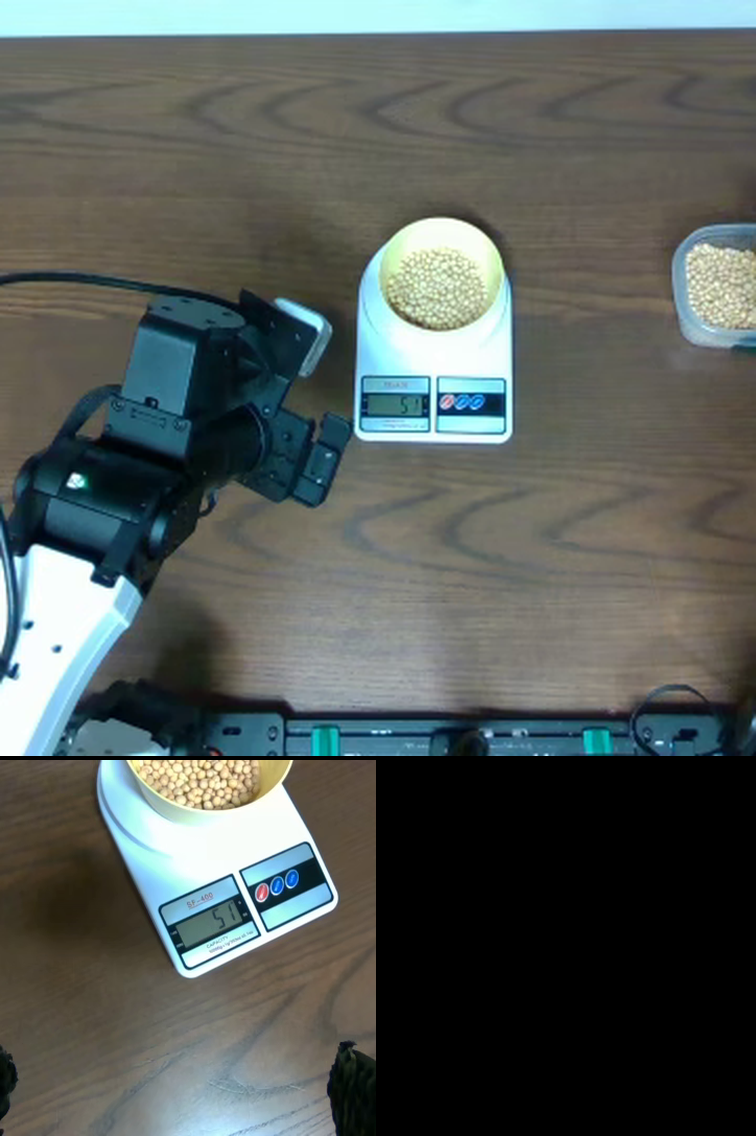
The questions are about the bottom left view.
Quick one: fingertip distance to the display at pixel (212, 928)?
=> Roughly 18.4 cm.
